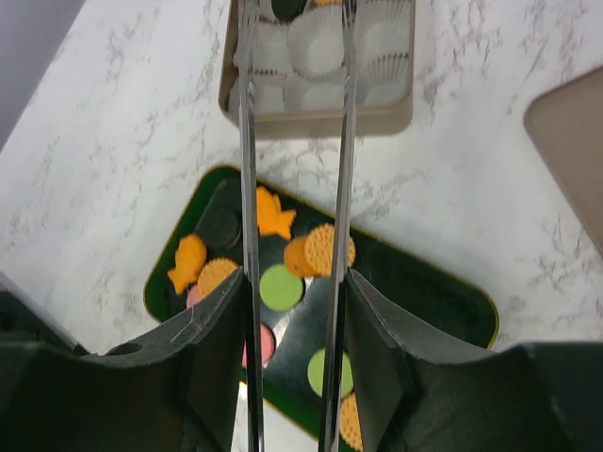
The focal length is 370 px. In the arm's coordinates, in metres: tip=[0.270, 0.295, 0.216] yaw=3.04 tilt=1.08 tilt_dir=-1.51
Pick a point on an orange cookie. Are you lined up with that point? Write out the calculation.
Orange cookie: at (294, 256)
Going straight down, the gripper lands at: (365, 288)
Error right in the image ≈ -0.065 m
Error up in the image ≈ 0.032 m
Image right, in the arm's axes = (cos(yaw), sin(yaw)) = (cos(3.04), sin(3.04)) = (-0.995, 0.101)
Image up, in the arm's axes = (-sin(yaw), cos(yaw)) = (-0.101, -0.995)
Move = error right × image right + error up × image up = -0.065 × (-0.995, 0.101) + 0.032 × (-0.101, -0.995) = (0.061, -0.038) m
New position = tip + move = (0.270, 0.295) + (0.061, -0.038) = (0.331, 0.257) m
Length of the move = √(0.061² + (-0.038)²) = 0.072 m
Lined up (within 0.02 m)? 0.072 ≥ 0.02, so no
